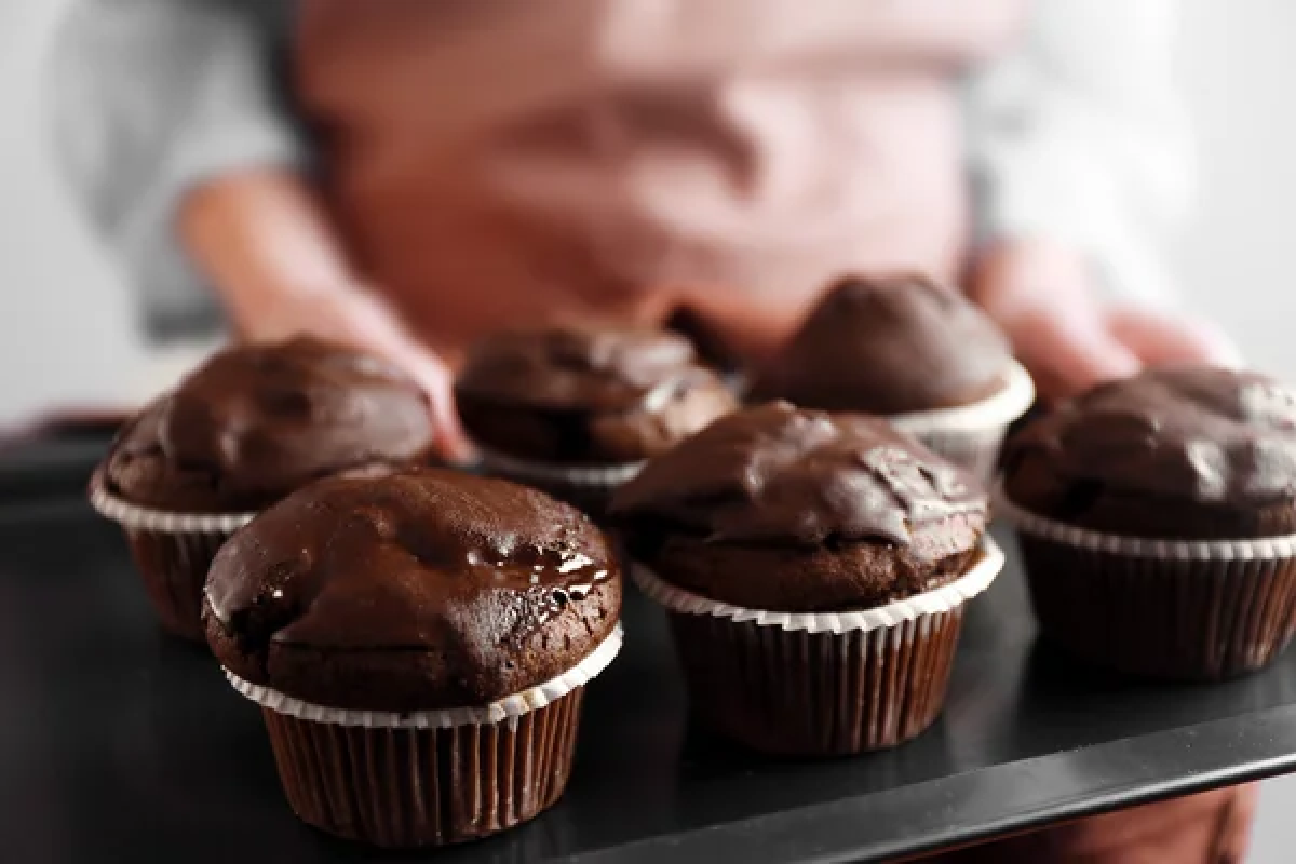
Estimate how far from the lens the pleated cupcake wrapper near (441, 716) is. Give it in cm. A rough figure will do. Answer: 39 centimetres
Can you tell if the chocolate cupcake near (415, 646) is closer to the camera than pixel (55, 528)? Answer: Yep
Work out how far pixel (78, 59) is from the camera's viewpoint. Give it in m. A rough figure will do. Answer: 0.59 metres
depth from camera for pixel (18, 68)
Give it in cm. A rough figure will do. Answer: 58 centimetres
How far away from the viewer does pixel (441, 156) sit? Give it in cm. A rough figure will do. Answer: 58 centimetres
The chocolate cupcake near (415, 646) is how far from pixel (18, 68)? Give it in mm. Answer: 268 millimetres
